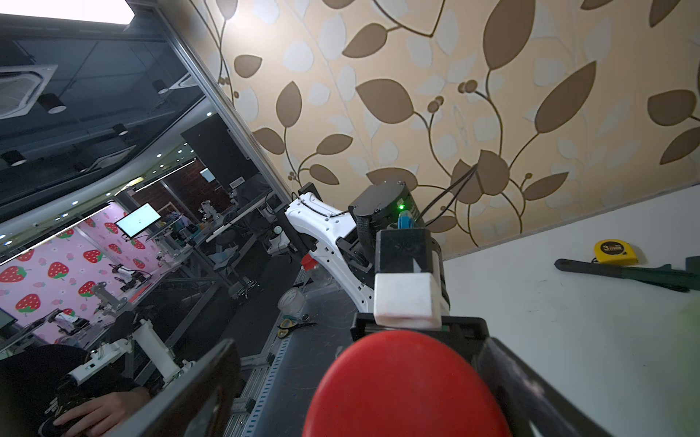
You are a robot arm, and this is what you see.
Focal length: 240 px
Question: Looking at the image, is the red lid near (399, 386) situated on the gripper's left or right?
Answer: right

